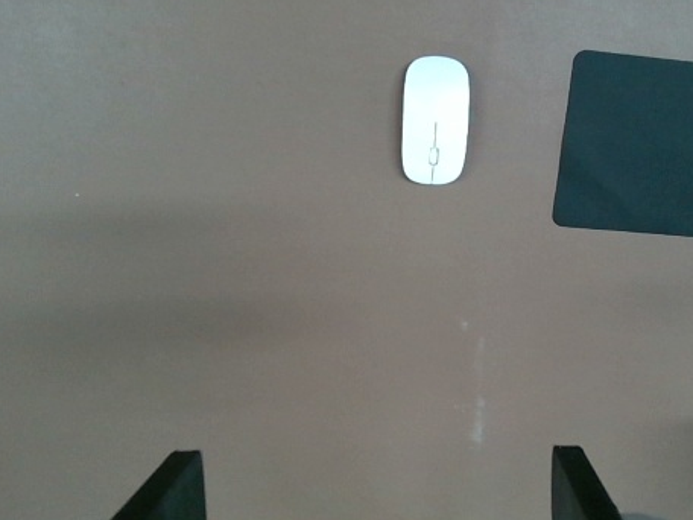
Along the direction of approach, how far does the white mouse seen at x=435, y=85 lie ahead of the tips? roughly 0.369 metres
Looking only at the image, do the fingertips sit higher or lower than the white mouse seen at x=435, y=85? lower
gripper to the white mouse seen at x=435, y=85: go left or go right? right
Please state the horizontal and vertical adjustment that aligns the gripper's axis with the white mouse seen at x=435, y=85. 0.025 metres to the right, 0.163 metres up
